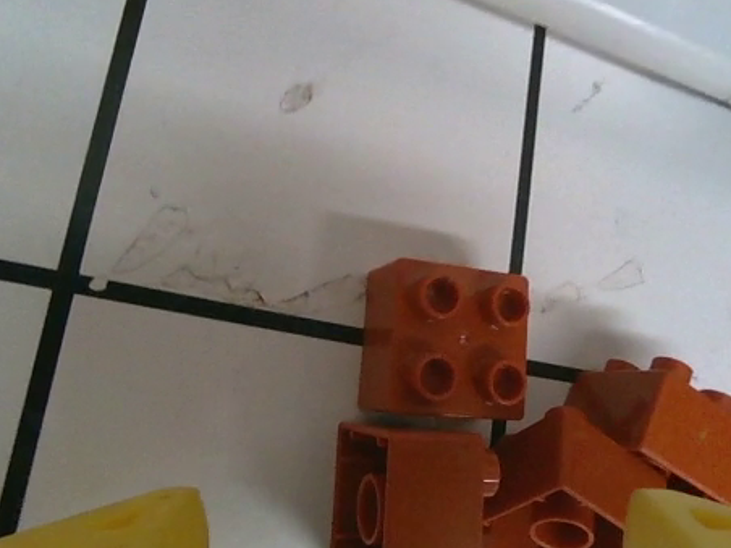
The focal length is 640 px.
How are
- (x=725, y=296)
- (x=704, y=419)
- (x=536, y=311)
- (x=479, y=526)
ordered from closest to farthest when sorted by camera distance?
(x=479, y=526)
(x=704, y=419)
(x=536, y=311)
(x=725, y=296)

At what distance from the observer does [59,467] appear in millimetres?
121

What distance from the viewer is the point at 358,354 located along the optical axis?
144 mm

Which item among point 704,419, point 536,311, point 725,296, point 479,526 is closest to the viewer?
point 479,526

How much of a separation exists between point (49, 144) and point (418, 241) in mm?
81

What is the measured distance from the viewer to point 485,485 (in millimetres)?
118

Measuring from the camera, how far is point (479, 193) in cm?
16.1

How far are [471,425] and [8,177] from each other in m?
0.11

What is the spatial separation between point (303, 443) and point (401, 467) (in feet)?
0.10

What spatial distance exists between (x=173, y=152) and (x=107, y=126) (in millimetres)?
14

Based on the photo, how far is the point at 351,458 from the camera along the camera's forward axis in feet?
0.44

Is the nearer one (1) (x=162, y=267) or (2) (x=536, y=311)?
(1) (x=162, y=267)

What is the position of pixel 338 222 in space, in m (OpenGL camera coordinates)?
(-0.006, 0.012, -0.148)

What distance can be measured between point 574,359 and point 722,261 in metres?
0.06

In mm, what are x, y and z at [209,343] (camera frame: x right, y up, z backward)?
(-32, -14, -134)

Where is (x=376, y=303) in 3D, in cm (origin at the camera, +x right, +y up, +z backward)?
(0.2, -0.6, -14.1)

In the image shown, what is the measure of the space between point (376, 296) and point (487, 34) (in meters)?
0.08

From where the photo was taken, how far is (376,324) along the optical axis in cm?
13.9

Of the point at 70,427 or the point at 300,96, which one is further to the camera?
the point at 300,96

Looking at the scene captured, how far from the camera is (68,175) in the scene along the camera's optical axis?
13.0 centimetres

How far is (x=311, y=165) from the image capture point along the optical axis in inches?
5.80

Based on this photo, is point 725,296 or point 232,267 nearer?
point 232,267

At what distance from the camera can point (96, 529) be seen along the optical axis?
7.9 cm
